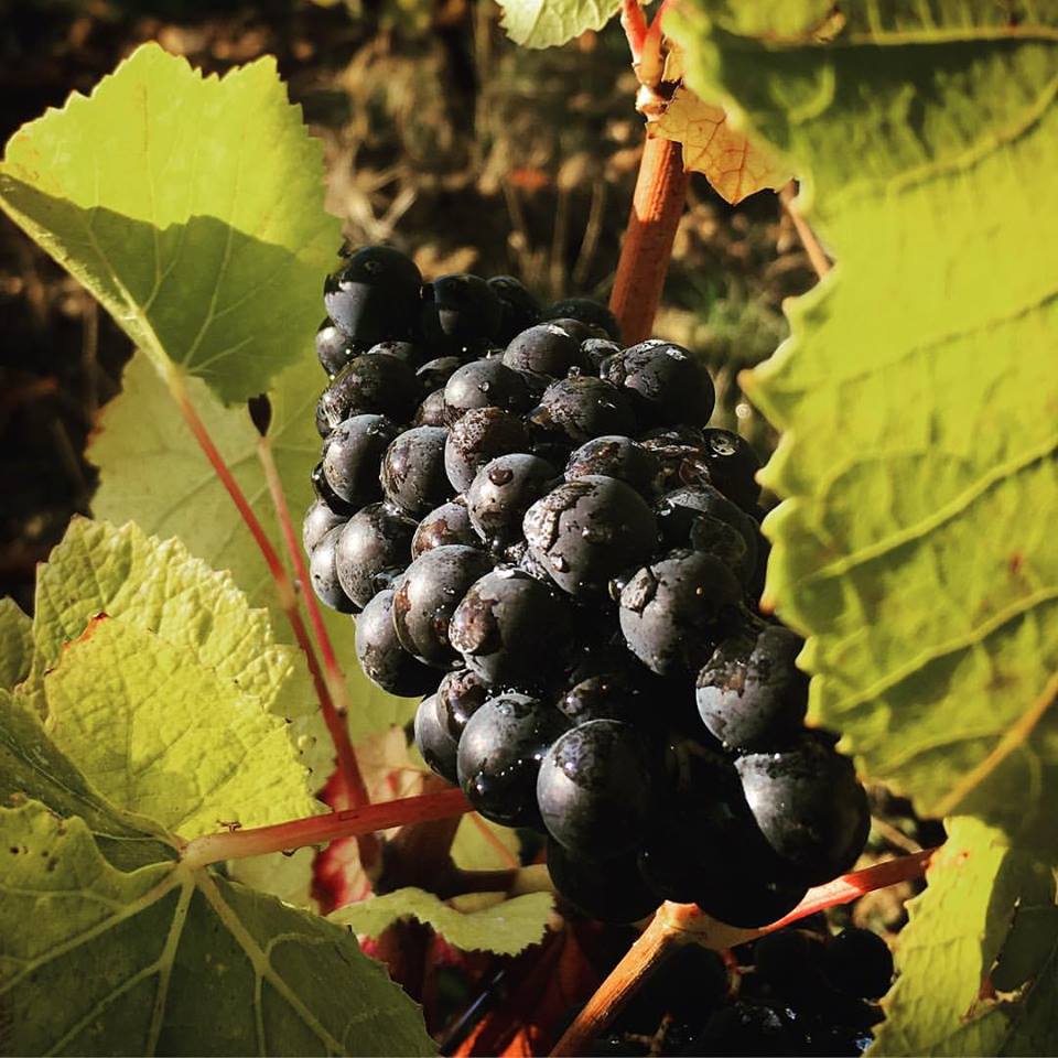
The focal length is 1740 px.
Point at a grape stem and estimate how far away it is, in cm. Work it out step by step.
Location: (280, 589)
Edge pixels: (174, 368), (377, 862)
Apparent span = √((377 − 174)² + (862 − 368)²) = 534 px
Physical span ≈ 7.8 cm
Depth = focal length × physical span / apparent span = 1740 × 7.8 / 534 = 25.4 cm
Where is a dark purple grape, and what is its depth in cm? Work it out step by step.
Location: (808, 807)
Edge pixels: (777, 751), (843, 873)
Apparent span = √((843 − 777)² + (873 − 751)²) = 139 px
Physical span ≈ 1.4 cm
Depth = focal length × physical span / apparent span = 1740 × 1.4 / 139 = 17.5 cm
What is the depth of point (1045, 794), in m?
0.168
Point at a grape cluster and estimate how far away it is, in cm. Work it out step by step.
Location: (569, 594)
Edge pixels: (354, 252), (773, 914)
Apparent span = √((773 − 354)² + (914 − 252)²) = 783 px
Physical span ≈ 8.3 cm
Depth = focal length × physical span / apparent span = 1740 × 8.3 / 783 = 18.4 cm
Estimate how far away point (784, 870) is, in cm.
17.7
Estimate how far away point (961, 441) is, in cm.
16.1
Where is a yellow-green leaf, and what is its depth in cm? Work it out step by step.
Location: (453, 922)
Edge pixels: (332, 911), (546, 925)
Apparent span = √((546 − 332)² + (925 − 911)²) = 214 px
Physical span ≈ 2.8 cm
Depth = focal length × physical span / apparent span = 1740 × 2.8 / 214 = 22.8 cm
